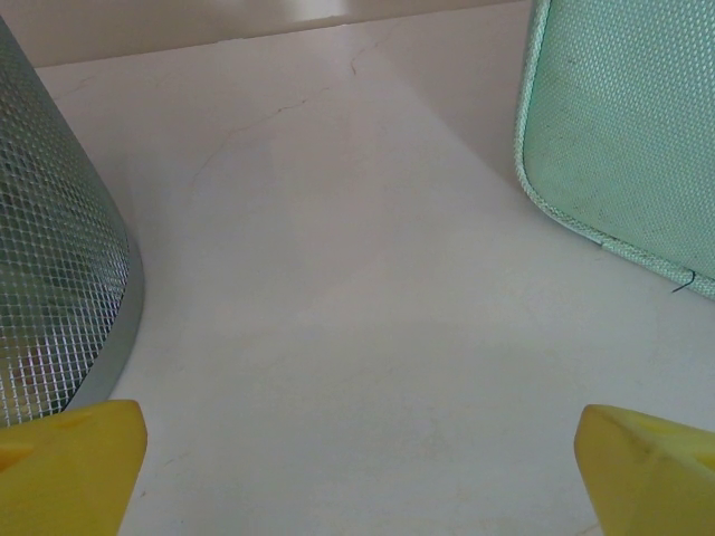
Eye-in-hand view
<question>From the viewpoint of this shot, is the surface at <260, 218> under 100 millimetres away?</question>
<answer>No.</answer>
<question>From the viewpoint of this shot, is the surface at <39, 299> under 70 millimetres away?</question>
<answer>No.</answer>
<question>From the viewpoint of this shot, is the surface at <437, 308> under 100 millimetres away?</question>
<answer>No.</answer>
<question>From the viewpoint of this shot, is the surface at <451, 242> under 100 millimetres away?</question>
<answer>No.</answer>
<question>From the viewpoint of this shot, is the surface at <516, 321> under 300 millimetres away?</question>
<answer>Yes.</answer>
